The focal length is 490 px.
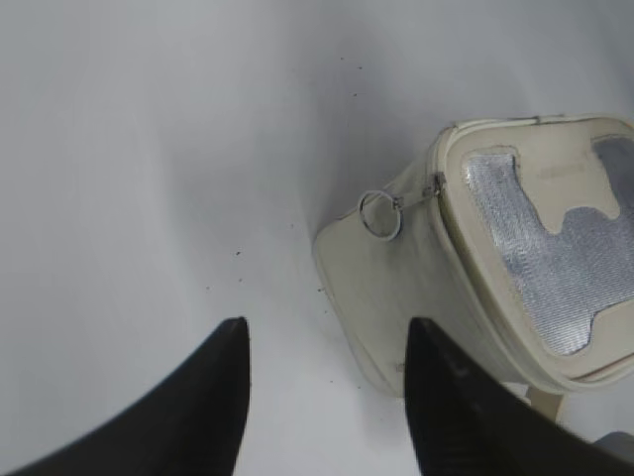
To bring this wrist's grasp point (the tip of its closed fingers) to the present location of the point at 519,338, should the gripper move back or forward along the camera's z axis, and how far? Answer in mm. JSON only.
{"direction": "forward", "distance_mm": 99}

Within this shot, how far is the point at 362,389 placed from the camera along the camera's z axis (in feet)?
1.080

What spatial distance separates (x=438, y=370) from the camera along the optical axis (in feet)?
0.305

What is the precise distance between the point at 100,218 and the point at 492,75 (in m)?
0.401

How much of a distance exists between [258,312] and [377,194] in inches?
4.46

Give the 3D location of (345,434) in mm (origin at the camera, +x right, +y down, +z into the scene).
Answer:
(18, 136, 314)

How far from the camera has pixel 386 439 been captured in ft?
1.065

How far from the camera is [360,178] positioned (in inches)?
15.26

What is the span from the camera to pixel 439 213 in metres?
0.231

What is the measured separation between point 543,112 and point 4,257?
1.628ft

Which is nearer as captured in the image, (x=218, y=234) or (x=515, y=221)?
(x=515, y=221)

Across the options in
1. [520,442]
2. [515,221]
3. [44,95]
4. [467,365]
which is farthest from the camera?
[44,95]

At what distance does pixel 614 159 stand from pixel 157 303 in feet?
0.952

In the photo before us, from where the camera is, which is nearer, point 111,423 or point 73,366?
point 111,423

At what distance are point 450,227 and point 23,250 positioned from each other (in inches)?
8.98

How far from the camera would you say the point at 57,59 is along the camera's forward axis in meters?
0.316

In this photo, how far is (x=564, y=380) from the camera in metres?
0.225

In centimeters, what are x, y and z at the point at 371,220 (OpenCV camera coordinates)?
(3.1, -0.1, 27.4)

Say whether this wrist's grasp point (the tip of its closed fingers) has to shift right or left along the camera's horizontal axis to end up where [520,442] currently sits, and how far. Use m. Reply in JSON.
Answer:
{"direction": "right", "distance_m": 0.026}

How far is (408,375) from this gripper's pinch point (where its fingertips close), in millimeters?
21

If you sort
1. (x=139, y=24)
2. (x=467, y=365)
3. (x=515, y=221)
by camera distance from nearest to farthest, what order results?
1. (x=467, y=365)
2. (x=515, y=221)
3. (x=139, y=24)

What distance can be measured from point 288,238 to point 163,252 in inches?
3.36

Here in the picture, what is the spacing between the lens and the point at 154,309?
0.947 feet

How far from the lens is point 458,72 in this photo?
0.481 metres

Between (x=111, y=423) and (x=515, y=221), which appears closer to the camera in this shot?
(x=111, y=423)

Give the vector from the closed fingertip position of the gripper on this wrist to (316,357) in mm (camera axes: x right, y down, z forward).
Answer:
(-3, 58, 202)

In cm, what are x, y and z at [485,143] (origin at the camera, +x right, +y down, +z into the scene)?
(8.9, -4.1, 25.7)
